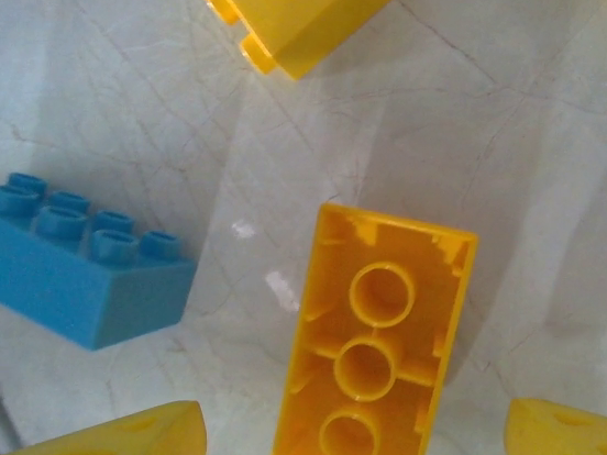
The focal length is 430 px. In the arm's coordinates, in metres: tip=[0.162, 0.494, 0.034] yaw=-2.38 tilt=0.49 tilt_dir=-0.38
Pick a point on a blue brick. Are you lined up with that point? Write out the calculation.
Blue brick: at (83, 270)
Going straight down, the gripper lands at: (353, 422)
Offset right in the image ≈ -0.057 m
Offset up in the image ≈ 0.033 m
Image right, in the arm's axes = (cos(yaw), sin(yaw)) = (cos(-2.38), sin(-2.38)) = (-0.724, -0.690)
Image up, in the arm's axes = (-sin(yaw), cos(yaw)) = (0.690, -0.724)
Move = offset right · image right + offset up · image up = -0.057 · (-0.724, -0.690) + 0.033 · (0.690, -0.724) = (0.064, 0.015) m
Target = tip + move = (0.162, 0.494) + (0.064, 0.015) = (0.226, 0.509) m
Distance to move = √(0.064² + 0.015²) = 0.066 m
Lined up (within 0.02 m)? 0.066 ≥ 0.02, so no
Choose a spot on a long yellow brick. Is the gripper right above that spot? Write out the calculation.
Long yellow brick: at (368, 374)
Going straight down, the gripper lands at: (353, 422)
Offset right in the image ≈ 0.003 m
Offset up in the image ≈ 0.009 m
Image right, in the arm's axes = (cos(yaw), sin(yaw)) = (cos(-2.38), sin(-2.38)) = (-0.724, -0.690)
Image up, in the arm's axes = (-sin(yaw), cos(yaw)) = (0.690, -0.724)
Move = offset right · image right + offset up · image up = 0.003 · (-0.724, -0.690) + 0.009 · (0.690, -0.724) = (0.004, -0.009) m
Target = tip + move = (0.162, 0.494) + (0.004, -0.009) = (0.166, 0.485) m
Distance to move = √(0.004² + (-0.009)²) = 0.010 m
Lined up (within 0.02 m)? 0.010 < 0.02, so yes
